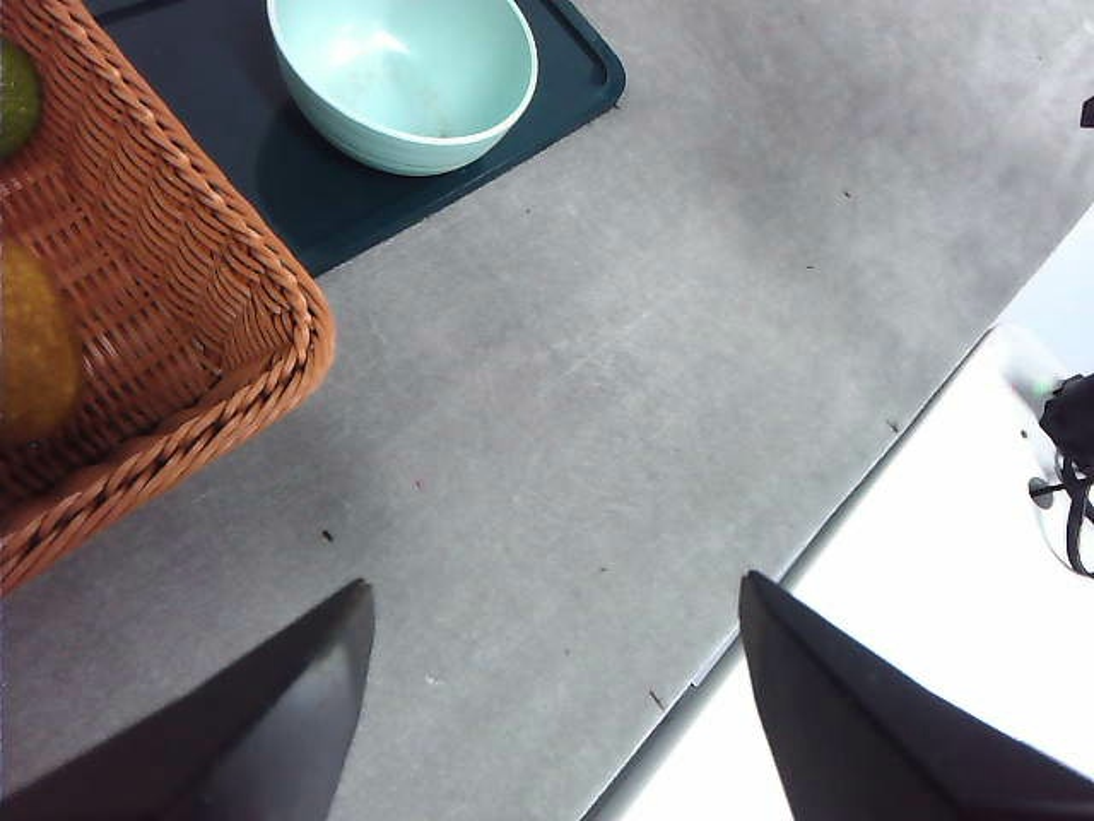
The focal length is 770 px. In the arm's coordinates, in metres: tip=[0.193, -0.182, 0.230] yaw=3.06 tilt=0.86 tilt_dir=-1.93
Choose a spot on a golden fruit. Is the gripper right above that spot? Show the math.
Golden fruit: at (16, 96)
Going straight down, the gripper lands at: (398, 714)
Offset right in the image ≈ -0.166 m
Offset up in the image ≈ 0.200 m
Image right, in the arm's axes = (cos(yaw), sin(yaw)) = (cos(3.06), sin(3.06)) = (-0.997, 0.082)
Image up, in the arm's axes = (-sin(yaw), cos(yaw)) = (-0.082, -0.997)
Move = offset right * image right + offset up * image up = -0.166 * (-0.997, 0.082) + 0.200 * (-0.082, -0.997) = (0.149, -0.213) m
Target = tip + move = (0.193, -0.182) + (0.149, -0.213) = (0.342, -0.395) m
Distance to move = sqrt(0.149^2 + (-0.213)^2) = 0.260 m
Lined up (within 0.02 m)? 0.260 >= 0.02, so no
